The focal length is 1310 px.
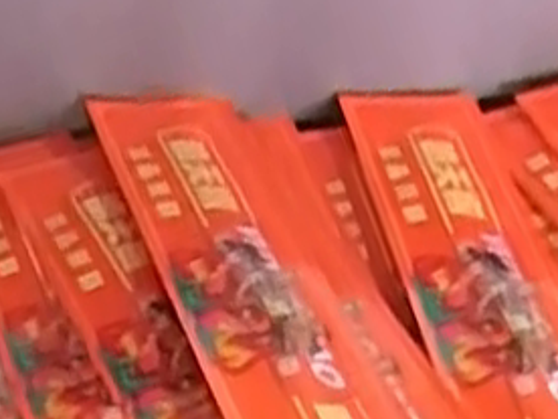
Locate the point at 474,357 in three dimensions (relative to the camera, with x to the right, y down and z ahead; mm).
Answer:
(81, 62, 567)

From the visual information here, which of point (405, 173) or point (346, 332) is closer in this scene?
point (346, 332)

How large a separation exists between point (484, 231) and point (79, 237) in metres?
0.191

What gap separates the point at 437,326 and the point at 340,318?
0.148ft

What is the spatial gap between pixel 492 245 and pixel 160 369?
0.181m

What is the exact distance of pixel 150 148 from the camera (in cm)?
64.5

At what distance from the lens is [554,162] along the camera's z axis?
2.250ft

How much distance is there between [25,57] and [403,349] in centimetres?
26.2

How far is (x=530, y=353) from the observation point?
566 millimetres

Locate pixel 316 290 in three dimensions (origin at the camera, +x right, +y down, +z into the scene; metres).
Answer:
(0.016, 0.035, 0.578)

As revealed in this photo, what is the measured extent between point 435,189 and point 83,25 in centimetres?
19.8

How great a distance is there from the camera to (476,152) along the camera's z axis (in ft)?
2.275

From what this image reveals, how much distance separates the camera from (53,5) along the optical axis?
0.664m

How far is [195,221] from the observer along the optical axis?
23.58 inches

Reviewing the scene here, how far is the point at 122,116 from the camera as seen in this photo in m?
0.679

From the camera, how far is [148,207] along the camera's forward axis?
2.011ft

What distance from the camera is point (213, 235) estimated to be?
0.586m

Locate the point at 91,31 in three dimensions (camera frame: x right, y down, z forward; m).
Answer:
(-0.098, -0.094, 0.681)

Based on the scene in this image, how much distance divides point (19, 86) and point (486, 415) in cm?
31.0
